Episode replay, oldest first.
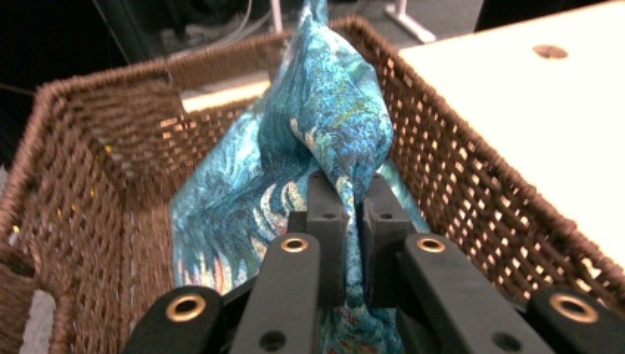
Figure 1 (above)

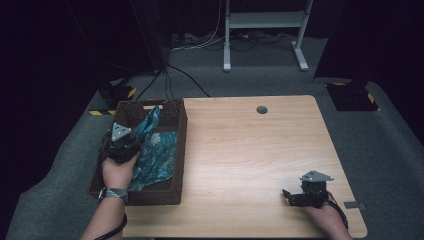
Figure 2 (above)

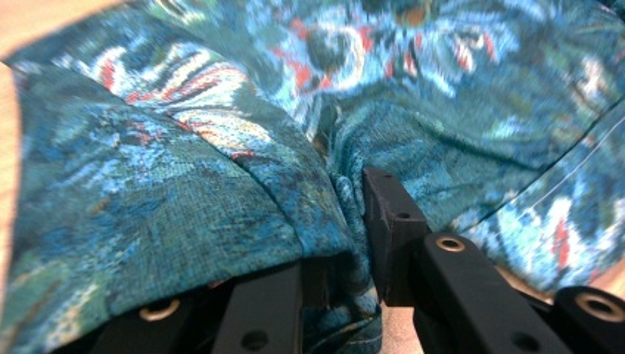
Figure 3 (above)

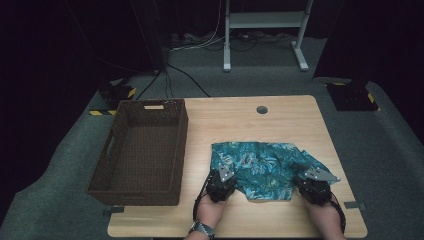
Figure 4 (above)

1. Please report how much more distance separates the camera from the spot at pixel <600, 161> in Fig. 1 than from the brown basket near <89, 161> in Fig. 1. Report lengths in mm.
75
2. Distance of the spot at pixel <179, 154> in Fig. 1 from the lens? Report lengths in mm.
310
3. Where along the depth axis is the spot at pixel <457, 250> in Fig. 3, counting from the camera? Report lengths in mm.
67
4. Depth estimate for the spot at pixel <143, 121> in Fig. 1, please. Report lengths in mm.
275
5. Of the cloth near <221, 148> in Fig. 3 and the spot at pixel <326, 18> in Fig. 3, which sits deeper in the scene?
spot at pixel <326, 18> in Fig. 3
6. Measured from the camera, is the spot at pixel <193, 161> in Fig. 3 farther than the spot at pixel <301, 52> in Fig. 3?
No
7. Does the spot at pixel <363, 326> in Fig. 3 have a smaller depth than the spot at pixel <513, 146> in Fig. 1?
Yes
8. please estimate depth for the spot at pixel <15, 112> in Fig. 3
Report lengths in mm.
149
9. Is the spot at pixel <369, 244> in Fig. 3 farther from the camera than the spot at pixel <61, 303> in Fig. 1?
No
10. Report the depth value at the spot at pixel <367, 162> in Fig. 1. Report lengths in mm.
91
